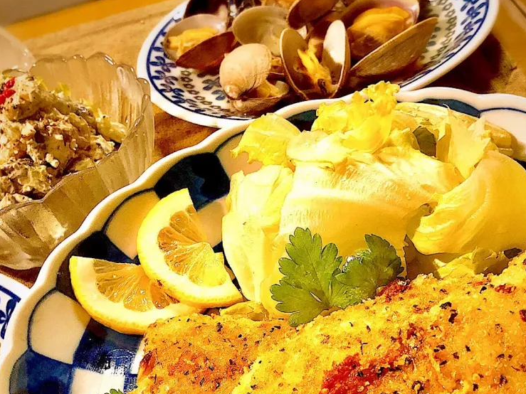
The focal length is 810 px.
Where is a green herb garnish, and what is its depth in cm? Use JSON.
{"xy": [330, 275], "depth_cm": 25.8}
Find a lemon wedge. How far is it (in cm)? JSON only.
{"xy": [122, 295], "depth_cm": 28.1}
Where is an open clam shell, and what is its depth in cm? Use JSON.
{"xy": [394, 53], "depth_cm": 35.5}
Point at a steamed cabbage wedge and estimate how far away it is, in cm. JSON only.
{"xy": [379, 188], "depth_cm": 26.6}
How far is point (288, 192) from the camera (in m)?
0.280
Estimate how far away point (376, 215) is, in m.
0.266
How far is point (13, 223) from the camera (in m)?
0.304
